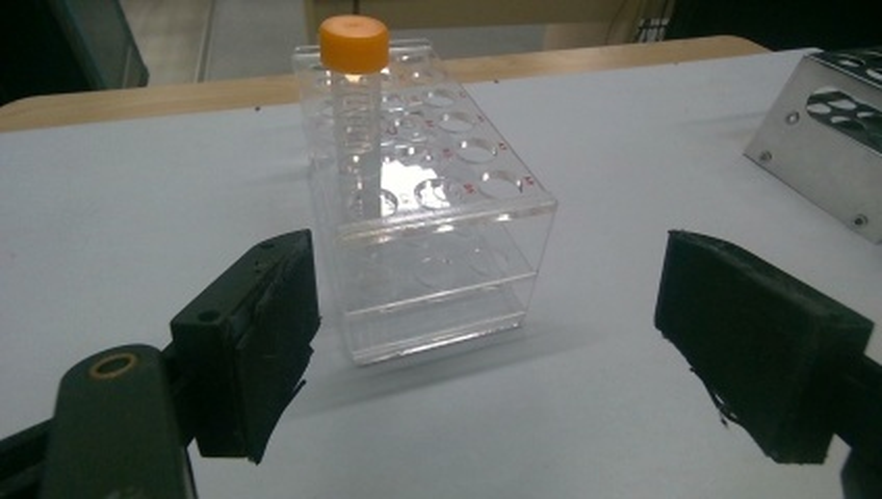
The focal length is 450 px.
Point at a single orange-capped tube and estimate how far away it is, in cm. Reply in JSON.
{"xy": [354, 63], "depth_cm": 13.5}
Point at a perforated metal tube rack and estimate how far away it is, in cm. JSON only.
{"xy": [831, 134], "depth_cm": 27.5}
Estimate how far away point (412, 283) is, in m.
0.177
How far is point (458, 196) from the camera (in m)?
0.161
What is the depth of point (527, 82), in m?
0.399
